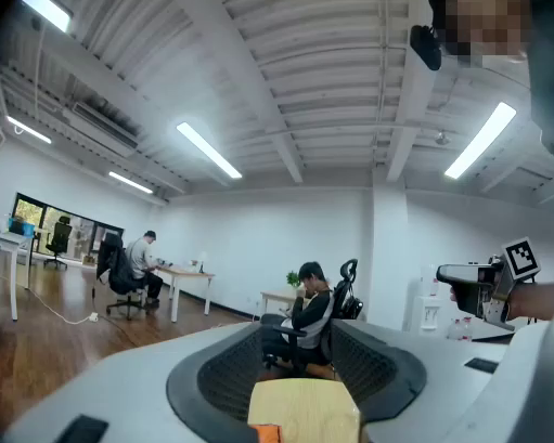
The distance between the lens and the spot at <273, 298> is 1663 mm.
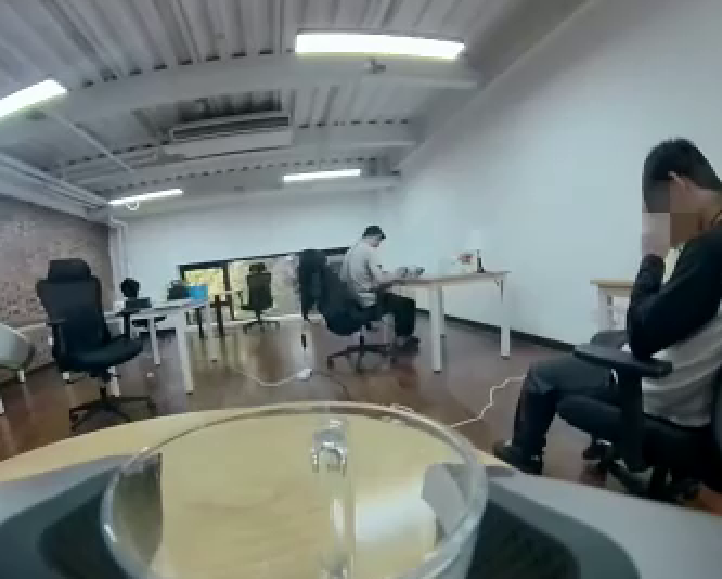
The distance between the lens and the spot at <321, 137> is 4051 mm.
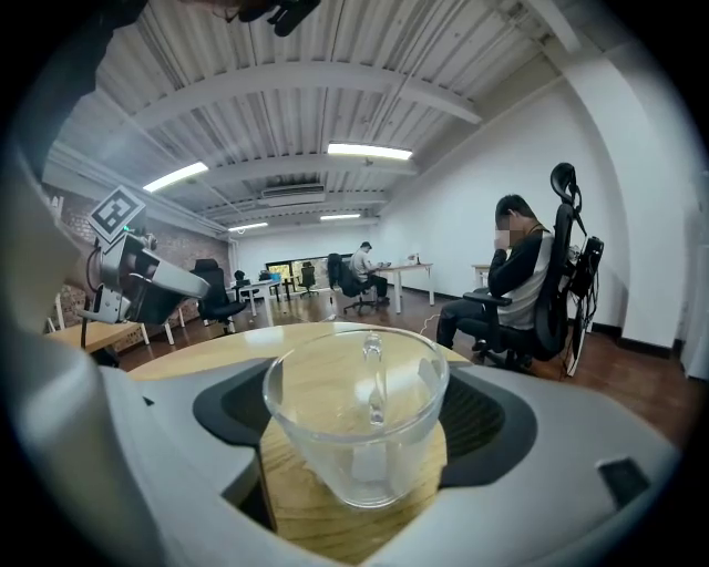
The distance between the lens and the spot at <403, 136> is 2104 mm.
